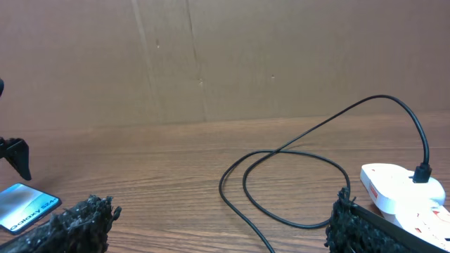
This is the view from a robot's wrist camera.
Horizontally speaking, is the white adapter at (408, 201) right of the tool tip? Yes.
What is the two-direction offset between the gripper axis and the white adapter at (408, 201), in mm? The gripper should go 216 millimetres right and 119 millimetres down.
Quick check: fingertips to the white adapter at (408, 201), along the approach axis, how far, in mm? The white adapter at (408, 201): 133 millimetres.
